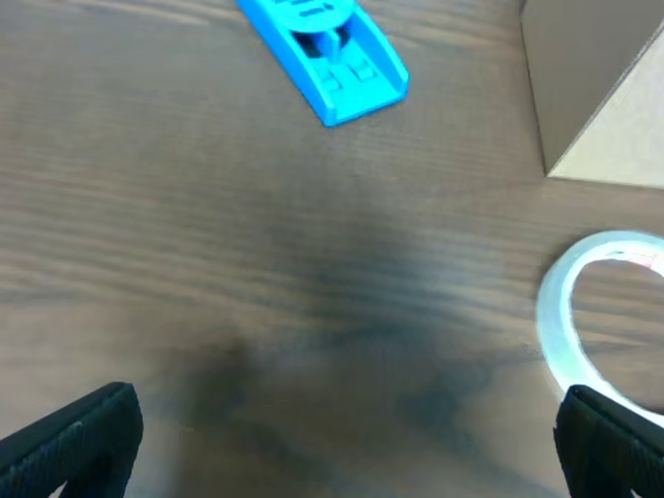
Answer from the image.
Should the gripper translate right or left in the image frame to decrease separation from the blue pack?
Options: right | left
left
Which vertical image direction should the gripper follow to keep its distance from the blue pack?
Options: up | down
down
